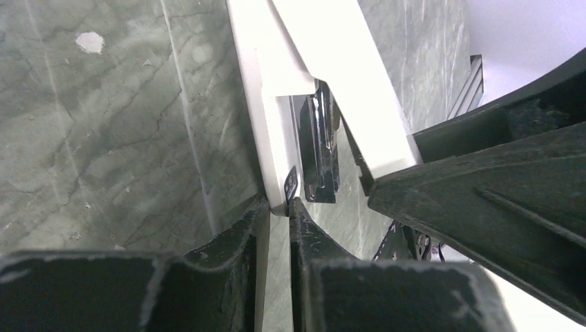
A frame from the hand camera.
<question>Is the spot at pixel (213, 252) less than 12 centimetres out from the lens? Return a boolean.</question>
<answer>true</answer>
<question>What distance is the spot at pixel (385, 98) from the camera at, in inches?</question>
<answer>Estimated at 4.0 inches.</answer>
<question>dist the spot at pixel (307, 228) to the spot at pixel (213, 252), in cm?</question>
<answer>The distance is about 3.3 centimetres.</answer>
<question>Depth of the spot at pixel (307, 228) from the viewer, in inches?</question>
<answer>The depth is 3.9 inches.</answer>
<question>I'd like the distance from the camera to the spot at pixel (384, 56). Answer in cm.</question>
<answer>About 24.1 centimetres.</answer>
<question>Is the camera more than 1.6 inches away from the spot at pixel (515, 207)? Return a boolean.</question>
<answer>true</answer>
